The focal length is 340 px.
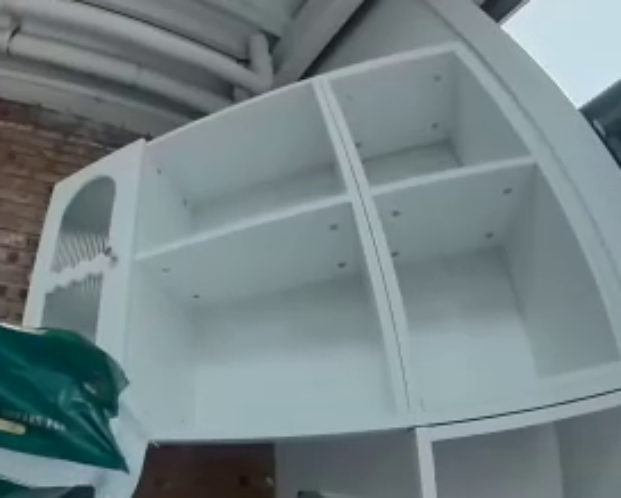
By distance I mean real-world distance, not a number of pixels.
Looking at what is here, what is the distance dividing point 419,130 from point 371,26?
0.701 m

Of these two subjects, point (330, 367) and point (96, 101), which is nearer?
point (330, 367)

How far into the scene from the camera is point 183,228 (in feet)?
2.643

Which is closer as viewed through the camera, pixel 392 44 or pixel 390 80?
pixel 390 80

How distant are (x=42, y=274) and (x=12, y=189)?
1.801ft

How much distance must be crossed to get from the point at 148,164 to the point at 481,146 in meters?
0.674

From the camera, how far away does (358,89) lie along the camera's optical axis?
70.3 cm

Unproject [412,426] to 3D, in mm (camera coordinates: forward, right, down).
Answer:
(358, 122, 187)

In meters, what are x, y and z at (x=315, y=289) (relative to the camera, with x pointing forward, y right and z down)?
(0.721, 0.011, 0.083)

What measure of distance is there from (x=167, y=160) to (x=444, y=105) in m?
0.619

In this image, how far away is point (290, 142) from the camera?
79.4cm

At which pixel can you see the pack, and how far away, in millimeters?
[1, 399], 106 millimeters

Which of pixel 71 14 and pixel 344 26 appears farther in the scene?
pixel 344 26

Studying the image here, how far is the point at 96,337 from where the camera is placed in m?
0.470

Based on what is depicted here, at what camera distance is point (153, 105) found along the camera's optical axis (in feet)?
4.134

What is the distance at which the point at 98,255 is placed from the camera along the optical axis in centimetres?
56.4

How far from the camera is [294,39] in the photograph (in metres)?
1.414

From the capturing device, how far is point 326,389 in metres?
0.615
